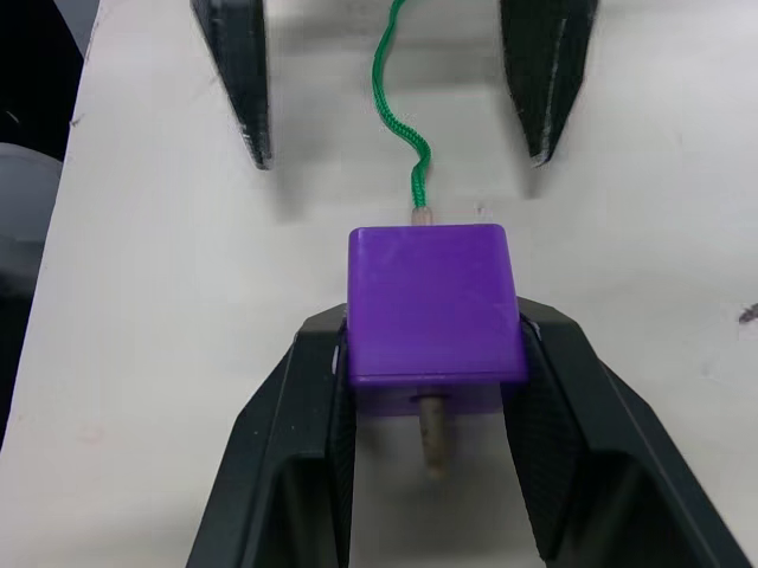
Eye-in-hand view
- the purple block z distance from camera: 8 centimeters
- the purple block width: 3 centimeters
